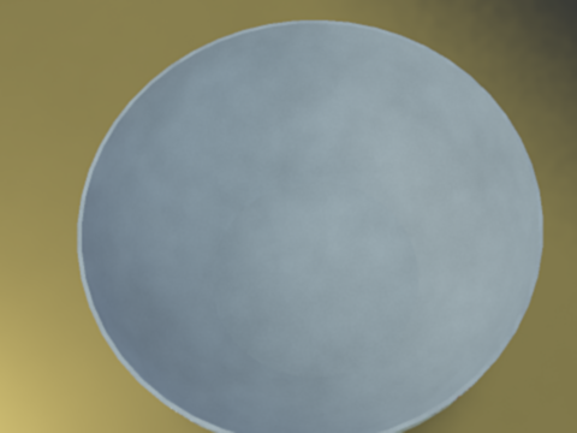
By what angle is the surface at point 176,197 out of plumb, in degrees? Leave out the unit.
39
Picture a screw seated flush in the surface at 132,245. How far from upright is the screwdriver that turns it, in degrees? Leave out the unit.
64
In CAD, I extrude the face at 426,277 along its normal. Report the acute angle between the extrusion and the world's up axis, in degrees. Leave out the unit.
39
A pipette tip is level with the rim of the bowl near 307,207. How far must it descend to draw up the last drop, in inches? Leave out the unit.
3.0
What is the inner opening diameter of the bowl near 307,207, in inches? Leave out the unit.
6.7
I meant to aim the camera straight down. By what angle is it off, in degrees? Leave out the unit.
24
